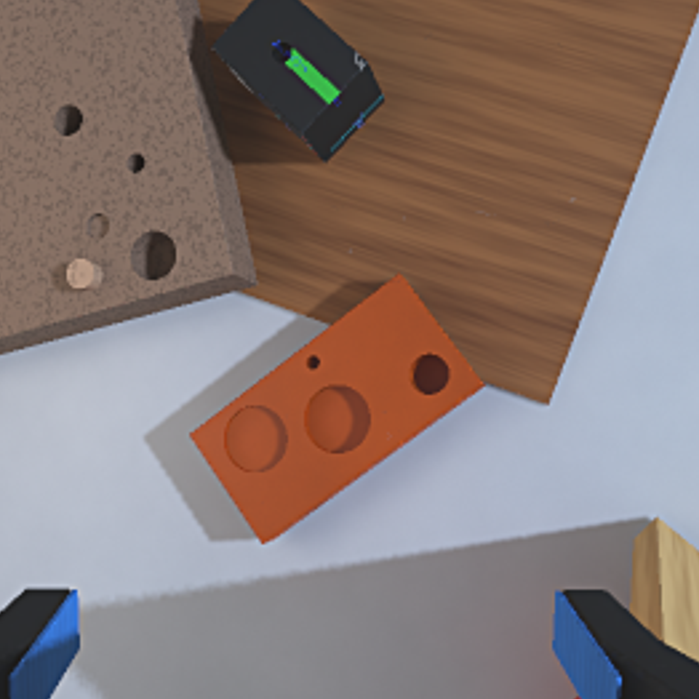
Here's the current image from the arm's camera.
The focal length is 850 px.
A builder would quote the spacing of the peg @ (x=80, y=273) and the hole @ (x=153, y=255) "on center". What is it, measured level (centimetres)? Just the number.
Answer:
3.4
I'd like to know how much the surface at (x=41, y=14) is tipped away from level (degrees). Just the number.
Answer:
0
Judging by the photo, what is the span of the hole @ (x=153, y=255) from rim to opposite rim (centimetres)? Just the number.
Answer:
2.3
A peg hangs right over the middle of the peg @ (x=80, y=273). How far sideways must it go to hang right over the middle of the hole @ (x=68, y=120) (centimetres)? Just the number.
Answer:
7.8
